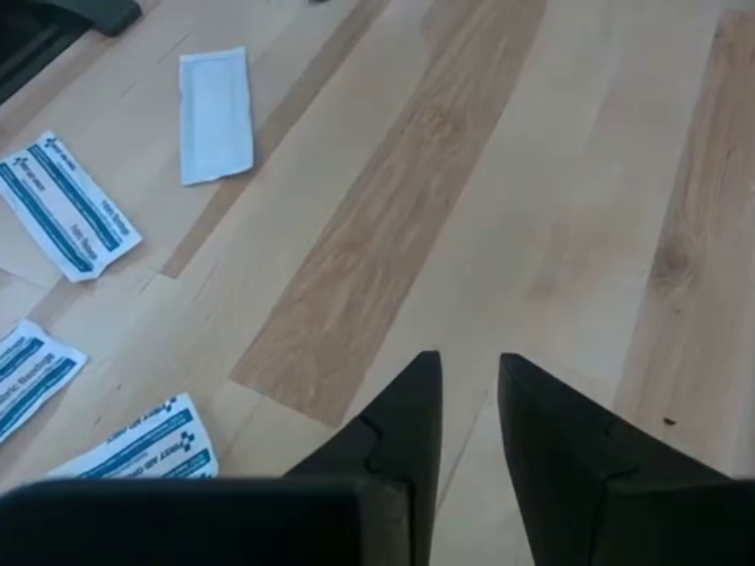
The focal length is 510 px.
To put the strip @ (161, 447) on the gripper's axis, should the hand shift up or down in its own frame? down
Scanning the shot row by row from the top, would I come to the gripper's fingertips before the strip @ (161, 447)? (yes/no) yes
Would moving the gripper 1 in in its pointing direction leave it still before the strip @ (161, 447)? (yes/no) yes
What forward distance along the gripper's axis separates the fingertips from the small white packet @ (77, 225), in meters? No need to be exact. 0.12 m
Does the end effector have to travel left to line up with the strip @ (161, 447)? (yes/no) yes
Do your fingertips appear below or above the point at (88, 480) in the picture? above
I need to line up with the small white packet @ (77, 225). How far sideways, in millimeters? left by 159 mm
